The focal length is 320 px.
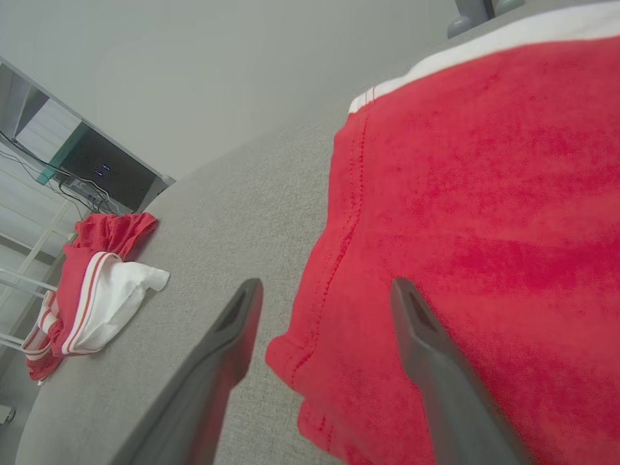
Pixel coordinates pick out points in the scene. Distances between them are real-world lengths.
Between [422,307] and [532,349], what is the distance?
29 millimetres

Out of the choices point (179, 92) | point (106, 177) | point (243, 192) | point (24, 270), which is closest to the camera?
point (243, 192)

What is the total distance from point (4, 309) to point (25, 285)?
0.771ft

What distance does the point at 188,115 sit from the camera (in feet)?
2.77

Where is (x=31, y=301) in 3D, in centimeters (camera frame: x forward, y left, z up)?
(220.1, 193.4, -47.6)

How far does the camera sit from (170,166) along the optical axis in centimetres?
106.2

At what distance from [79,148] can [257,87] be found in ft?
5.58

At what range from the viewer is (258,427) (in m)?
0.14

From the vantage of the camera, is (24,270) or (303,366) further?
(24,270)

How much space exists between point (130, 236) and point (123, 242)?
13 millimetres

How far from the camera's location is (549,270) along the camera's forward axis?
0.272 ft

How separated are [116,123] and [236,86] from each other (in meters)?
0.44

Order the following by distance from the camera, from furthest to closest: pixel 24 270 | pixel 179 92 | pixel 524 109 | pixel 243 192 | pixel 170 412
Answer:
pixel 24 270, pixel 179 92, pixel 243 192, pixel 524 109, pixel 170 412

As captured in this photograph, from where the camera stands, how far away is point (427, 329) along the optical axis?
80 mm

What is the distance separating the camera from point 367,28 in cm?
55.7

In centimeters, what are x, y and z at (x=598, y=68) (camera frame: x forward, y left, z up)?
(9.2, -8.5, 4.9)

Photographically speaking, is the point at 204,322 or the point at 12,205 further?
the point at 12,205

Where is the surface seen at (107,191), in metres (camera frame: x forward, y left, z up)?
(1.986, 1.223, 0.246)

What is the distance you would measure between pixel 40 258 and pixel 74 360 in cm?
262.6

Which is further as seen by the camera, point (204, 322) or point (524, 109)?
point (204, 322)

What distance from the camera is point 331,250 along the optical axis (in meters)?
0.13

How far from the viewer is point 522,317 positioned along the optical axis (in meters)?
0.08

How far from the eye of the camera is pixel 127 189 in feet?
6.87
